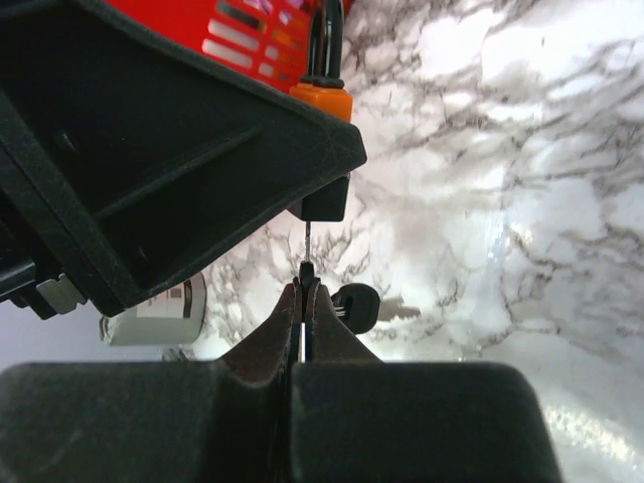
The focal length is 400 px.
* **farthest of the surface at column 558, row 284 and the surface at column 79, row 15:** surface at column 558, row 284
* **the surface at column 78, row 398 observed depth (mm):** 32
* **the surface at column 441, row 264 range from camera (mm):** 229
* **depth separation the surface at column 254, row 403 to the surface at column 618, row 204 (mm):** 115
